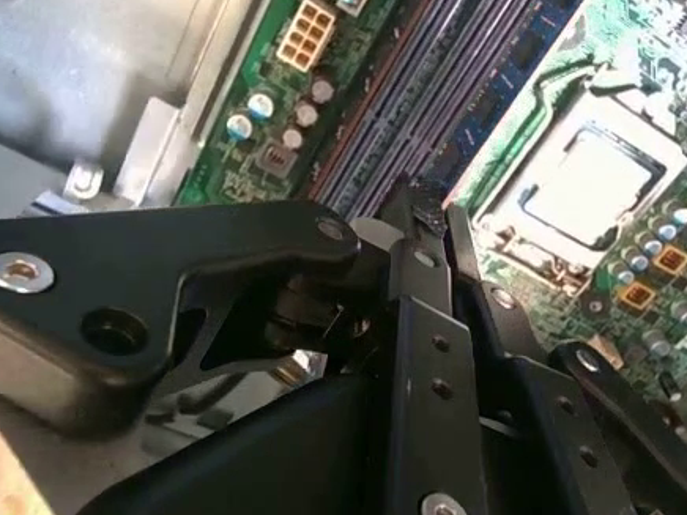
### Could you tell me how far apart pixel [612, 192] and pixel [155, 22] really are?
16.2 centimetres

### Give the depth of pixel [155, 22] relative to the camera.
20.7 centimetres

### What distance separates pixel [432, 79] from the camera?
18.8 centimetres

